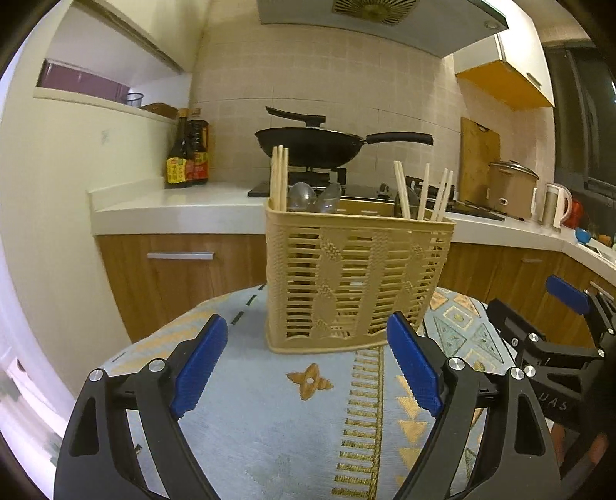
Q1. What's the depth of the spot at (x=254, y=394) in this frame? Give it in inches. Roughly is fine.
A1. 7

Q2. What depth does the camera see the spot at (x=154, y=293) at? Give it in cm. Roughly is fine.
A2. 43

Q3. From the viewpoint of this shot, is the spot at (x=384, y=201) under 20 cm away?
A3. no

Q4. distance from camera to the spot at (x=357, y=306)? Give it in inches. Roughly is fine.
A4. 9

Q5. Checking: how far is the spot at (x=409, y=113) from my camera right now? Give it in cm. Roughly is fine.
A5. 87

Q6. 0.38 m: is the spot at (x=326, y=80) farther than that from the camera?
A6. yes

